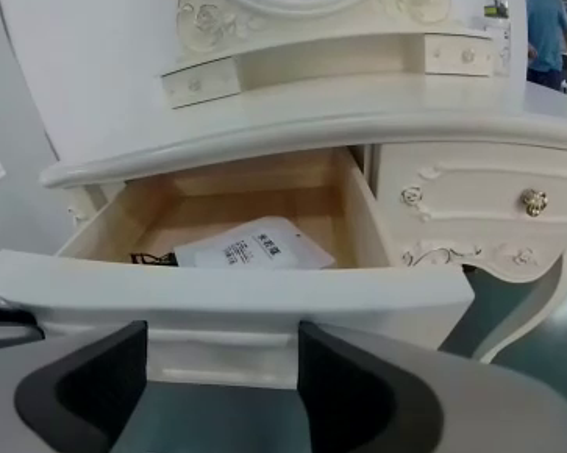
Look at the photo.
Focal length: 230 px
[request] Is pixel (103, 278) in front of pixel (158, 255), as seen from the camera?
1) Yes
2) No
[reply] 1) Yes
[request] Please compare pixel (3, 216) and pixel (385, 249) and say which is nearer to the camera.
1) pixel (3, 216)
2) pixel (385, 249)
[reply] 2) pixel (385, 249)
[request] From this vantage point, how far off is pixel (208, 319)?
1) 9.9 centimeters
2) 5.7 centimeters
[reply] 1) 9.9 centimeters
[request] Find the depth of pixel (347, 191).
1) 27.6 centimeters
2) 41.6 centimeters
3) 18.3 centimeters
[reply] 1) 27.6 centimeters
